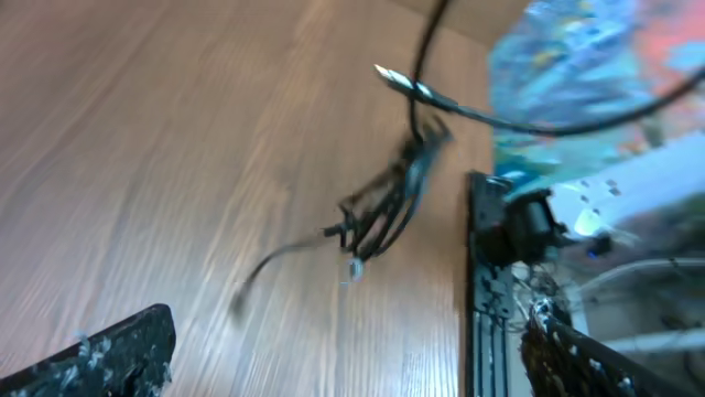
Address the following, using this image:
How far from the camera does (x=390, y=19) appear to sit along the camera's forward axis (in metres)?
0.780

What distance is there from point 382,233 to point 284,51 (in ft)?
1.195

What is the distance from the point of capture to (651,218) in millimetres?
1236

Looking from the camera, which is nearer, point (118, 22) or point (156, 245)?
point (156, 245)

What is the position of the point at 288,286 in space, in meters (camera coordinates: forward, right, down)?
(0.456, -0.084, 0.111)

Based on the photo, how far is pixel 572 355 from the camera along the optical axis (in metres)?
0.075

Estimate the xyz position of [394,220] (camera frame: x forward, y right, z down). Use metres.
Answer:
(0.556, 0.064, 0.032)

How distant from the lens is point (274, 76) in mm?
598

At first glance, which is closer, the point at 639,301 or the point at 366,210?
the point at 366,210

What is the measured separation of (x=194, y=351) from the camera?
39.1cm

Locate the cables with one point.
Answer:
[384, 210]

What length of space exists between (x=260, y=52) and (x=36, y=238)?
414 millimetres

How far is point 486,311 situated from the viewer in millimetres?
512

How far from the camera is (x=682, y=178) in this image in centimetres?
34.6

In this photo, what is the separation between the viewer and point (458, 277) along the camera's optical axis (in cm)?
55.0

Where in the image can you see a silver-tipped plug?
(384, 75)

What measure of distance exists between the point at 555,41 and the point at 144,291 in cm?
98.4

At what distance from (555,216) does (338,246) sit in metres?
0.276

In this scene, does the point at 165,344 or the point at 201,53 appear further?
the point at 201,53
